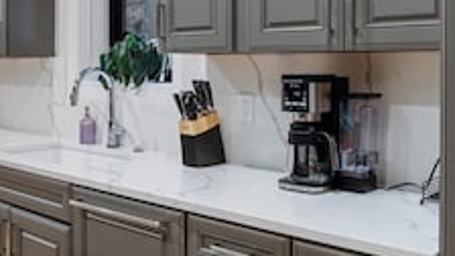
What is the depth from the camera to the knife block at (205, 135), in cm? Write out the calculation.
Edges: (205, 111), (205, 167)
True span parallel to the image plane ≈ 23.6 cm
Apparent span = 167 - 111 = 56 px
Focal length ≈ 610 px
Distance from the camera = focal length × true span / apparent span = 610 × 23.6 / 56 = 257.1 cm
